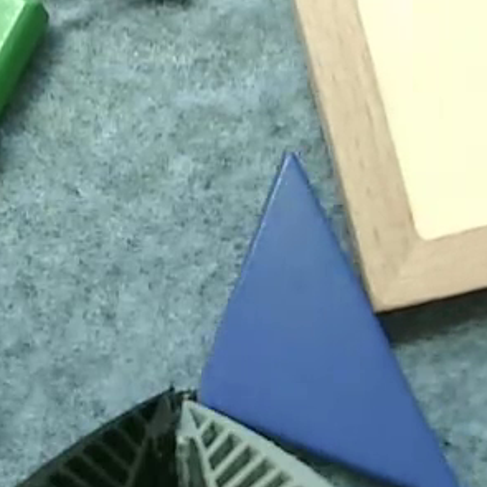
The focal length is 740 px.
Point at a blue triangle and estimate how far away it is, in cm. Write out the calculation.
Pixel: (302, 368)
Edge pixels: (216, 408), (381, 328)
Apparent size = sqrt((381 - 216)^2 + (408 - 328)^2) = 183 px
True size ≈ 3.0 cm
Depth = focal length * true size / apparent size = 740 * 3.0 / 183 = 12.1 cm
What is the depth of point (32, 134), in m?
0.143
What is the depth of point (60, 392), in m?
0.139
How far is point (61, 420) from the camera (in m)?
0.138
